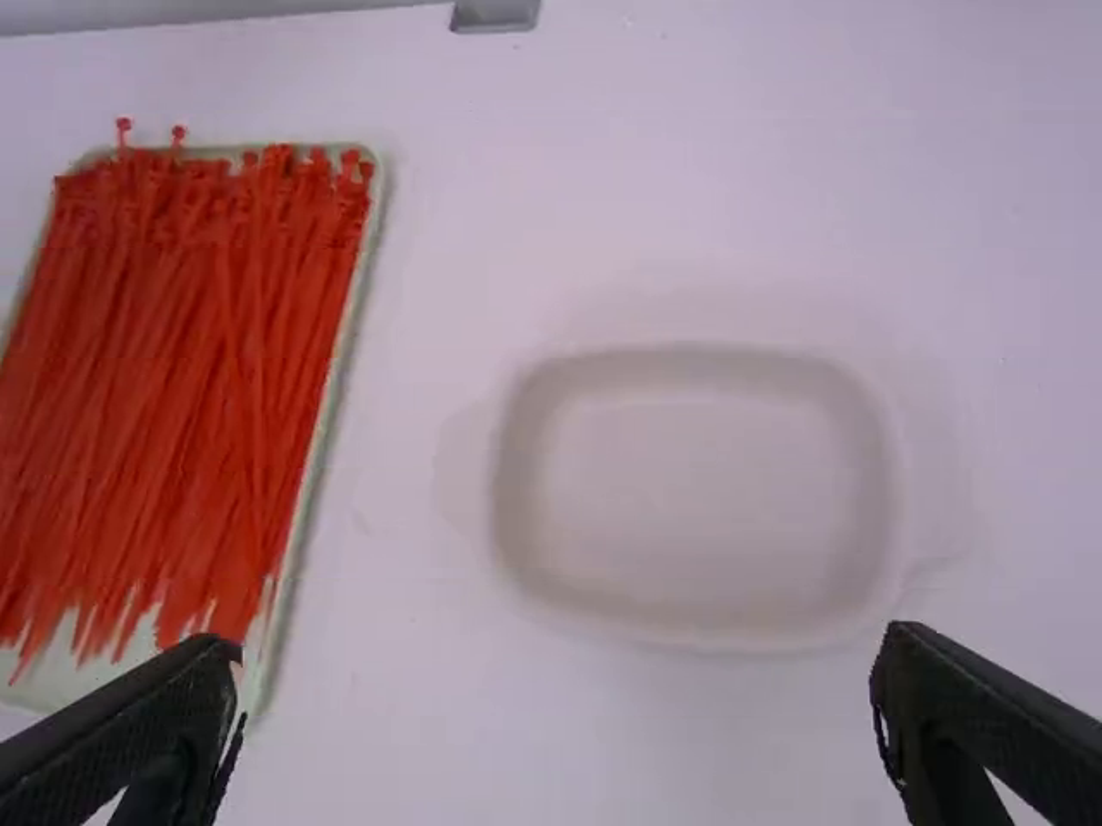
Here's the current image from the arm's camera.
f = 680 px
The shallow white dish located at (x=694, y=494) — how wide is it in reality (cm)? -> Somewhere near 18.6 centimetres.
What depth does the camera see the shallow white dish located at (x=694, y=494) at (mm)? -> Its depth is about 344 millimetres.
